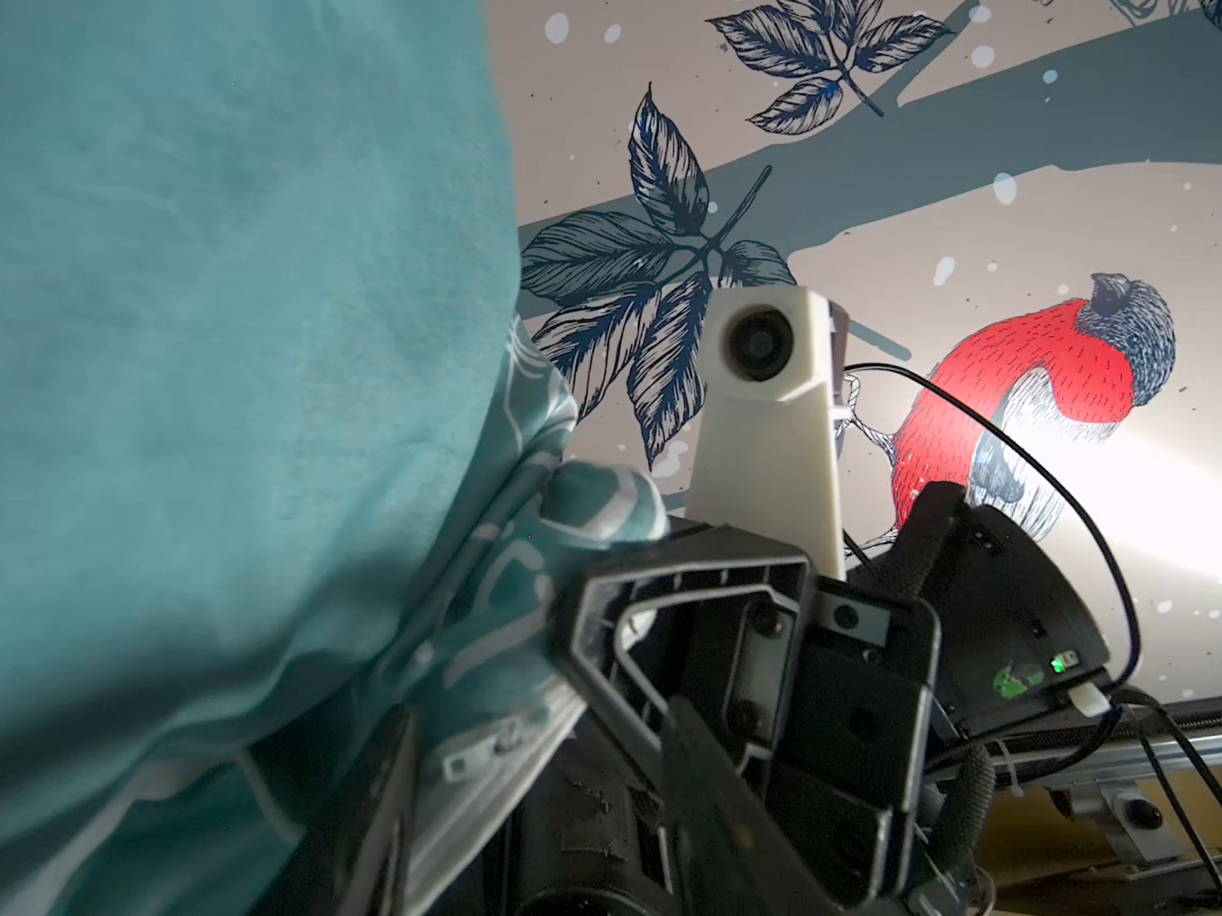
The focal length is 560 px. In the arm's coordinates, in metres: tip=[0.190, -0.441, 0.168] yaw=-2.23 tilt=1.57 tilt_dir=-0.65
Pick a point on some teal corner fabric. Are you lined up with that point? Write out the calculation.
Teal corner fabric: pixel (131, 226)
Going straight down, the gripper lands at: (535, 723)
Gap right in the image ≈ -0.086 m
Gap up in the image ≈ -0.011 m (measured parallel to the ground, though from here the point appears above the landing spot)
Image right, in the arm's axes = (cos(yaw), sin(yaw)) = (cos(-2.23), sin(-2.23)) = (-0.612, -0.790)
Image up, in the arm's axes = (-sin(yaw), cos(yaw)) = (0.790, -0.612)
Move = gap right × image right + gap up × image up = -0.086 × (-0.612, -0.790) + (-0.011) × (0.790, -0.612) = (0.044, 0.075) m
Goal = tip + move = (0.190, -0.441) + (0.044, 0.075) = (0.234, -0.366) m
Length of the move = √(0.044² + 0.075²) = 0.087 m
Lined up (within 0.02 m)? 0.087 ≥ 0.02, so no
